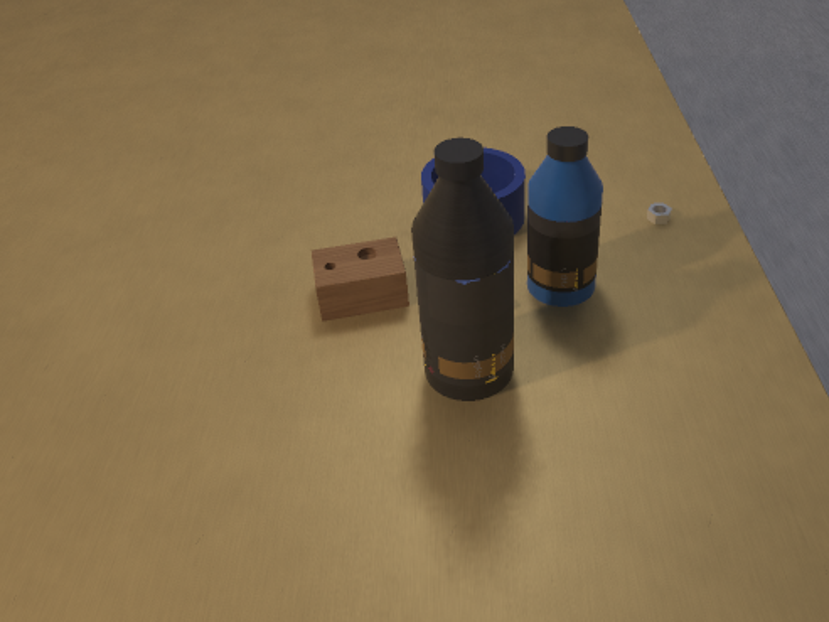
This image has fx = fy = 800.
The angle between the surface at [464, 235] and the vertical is 29°.
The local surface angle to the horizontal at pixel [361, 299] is 90°.
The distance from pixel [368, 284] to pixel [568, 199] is 7 in.
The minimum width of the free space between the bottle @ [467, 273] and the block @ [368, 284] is 2 in.
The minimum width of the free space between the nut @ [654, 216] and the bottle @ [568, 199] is 4 in.
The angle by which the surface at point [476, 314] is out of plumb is 0°.
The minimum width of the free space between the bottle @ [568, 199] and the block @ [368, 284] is 4 in.
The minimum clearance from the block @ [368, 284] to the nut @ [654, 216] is 9 in.
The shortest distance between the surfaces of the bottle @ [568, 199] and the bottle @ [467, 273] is 2 in.
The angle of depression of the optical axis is 41°.
